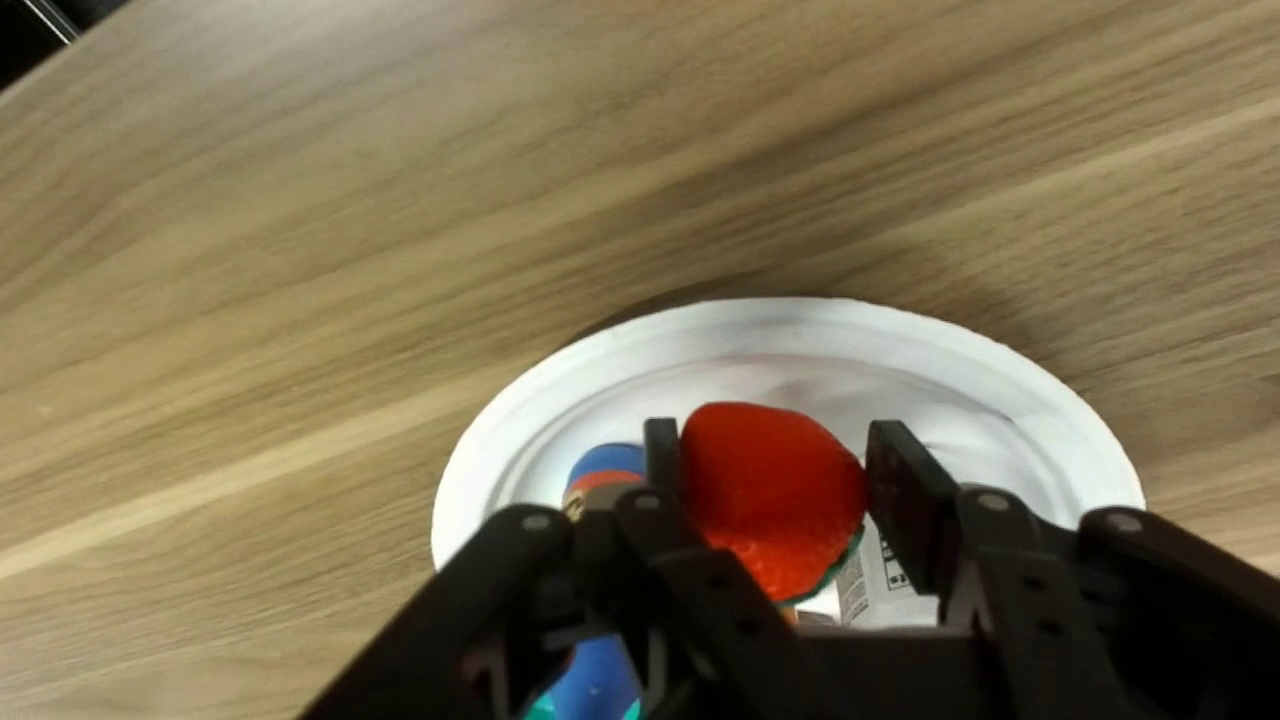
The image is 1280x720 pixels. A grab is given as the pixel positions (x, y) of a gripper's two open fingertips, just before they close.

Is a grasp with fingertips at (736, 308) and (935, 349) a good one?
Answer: No

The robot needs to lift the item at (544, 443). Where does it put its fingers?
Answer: [[632, 230], [712, 421]]

